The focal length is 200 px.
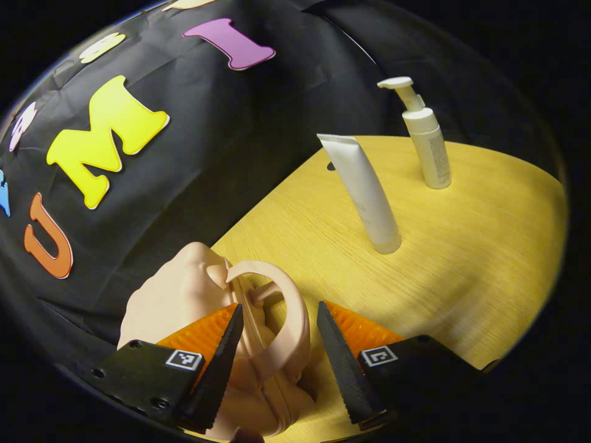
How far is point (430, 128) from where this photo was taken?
6.80 inches

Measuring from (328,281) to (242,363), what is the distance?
168 mm

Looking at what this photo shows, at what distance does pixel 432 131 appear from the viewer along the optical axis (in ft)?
0.57

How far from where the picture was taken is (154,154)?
372 millimetres

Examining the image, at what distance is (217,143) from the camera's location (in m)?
0.43

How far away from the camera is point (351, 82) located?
17.89 inches

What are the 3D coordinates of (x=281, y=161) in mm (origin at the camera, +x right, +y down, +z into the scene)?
(-38, -194, 531)

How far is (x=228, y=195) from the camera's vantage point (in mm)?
505

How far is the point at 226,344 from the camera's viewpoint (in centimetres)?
8.0

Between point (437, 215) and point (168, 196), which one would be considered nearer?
point (437, 215)

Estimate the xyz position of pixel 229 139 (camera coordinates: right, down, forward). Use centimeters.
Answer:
(-16.8, -24.2, 44.5)

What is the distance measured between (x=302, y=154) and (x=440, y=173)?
1.334 ft

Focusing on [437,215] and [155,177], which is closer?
[437,215]

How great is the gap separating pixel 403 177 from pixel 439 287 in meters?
0.23

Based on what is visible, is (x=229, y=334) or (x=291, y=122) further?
(x=291, y=122)

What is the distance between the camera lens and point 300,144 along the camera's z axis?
53.1 cm

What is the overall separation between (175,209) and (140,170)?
16.0cm
